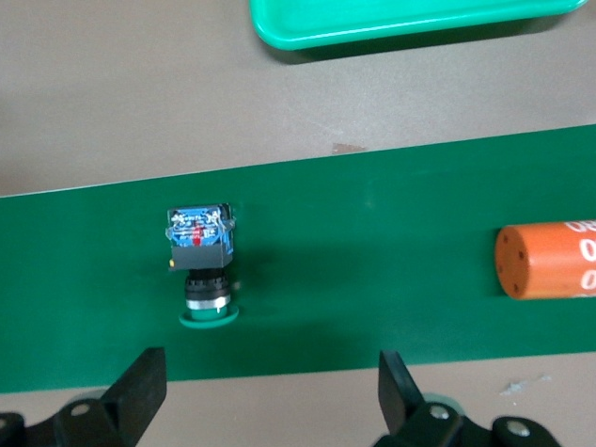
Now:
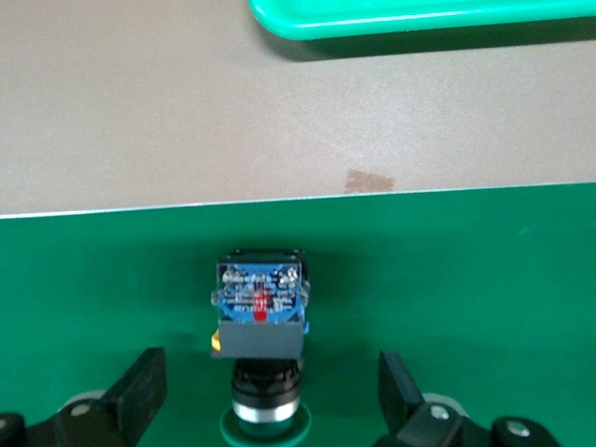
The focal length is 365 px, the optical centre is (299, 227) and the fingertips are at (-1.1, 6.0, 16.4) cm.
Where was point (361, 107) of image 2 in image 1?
[340, 96]
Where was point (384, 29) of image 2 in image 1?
[352, 39]
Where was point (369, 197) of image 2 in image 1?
[339, 156]
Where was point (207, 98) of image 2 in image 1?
[224, 96]
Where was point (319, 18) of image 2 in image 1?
[305, 33]
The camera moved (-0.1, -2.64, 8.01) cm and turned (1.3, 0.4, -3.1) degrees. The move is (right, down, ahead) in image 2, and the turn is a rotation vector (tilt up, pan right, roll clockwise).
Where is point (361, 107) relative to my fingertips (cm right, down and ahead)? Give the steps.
Match in image 1: (340, 96)
Lens distortion: small
With the camera's turn undone = (340, 96) rotated by (-1.3, -0.4, 3.1) degrees = (344, 108)
Parallax in x = 344 − 361 = -17 px
Pixels from centre = 344 − 299 = 45 px
Depth = (focal length × move right − pixels from centre × move ahead) / parallax = (365 × (-0.1) − 45 × 8.01) / (-17) = (-36.5 − 360.45) / (-17) = -396.95 / (-17) = 23.3 cm
Right of the camera = (x − centre x) × depth / focal length = (361 − 299) × 23.3 / 365 = 4.0 cm
Down from the camera = (y − centre y) × depth / focal length = (107 − 227) × 23.3 / 365 = -7.7 cm
Offset = (right, down, depth) − fingertips = (4.0, -7.7, 23.3) − (-1.1, 6.0, 16.4) = (5.1, -13.7, 6.9) cm
Between the fingers? no
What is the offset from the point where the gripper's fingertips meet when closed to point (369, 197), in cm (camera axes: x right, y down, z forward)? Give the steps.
Match in image 1: (339, 156)
Lens distortion: small
With the camera's turn undone = (339, 156) rotated by (-1.3, -0.4, 3.1) degrees = (340, 167)
Parallax in y = 167 − 197 = -30 px
Pixels from centre = 167 − 227 = -60 px
Depth = (focal length × move down − pixels from centre × move ahead) / parallax = (365 × (-2.64) − (-60) × 8.01) / (-30) = (-963.6 − (-480.6)) / (-30) = -483 / (-30) = 16.1 cm
Right of the camera = (x − centre x) × depth / focal length = (369 − 299) × 16.1 / 365 = 3.1 cm
Down from the camera = (y − centre y) × depth / focal length = (197 − 227) × 16.1 / 365 = -1.3 cm
Offset = (right, down, depth) − fingertips = (3.1, -1.3, 16.1) − (-1.1, 6.0, 16.4) = (4.2, -7.3, -0.3) cm
Between the fingers? no
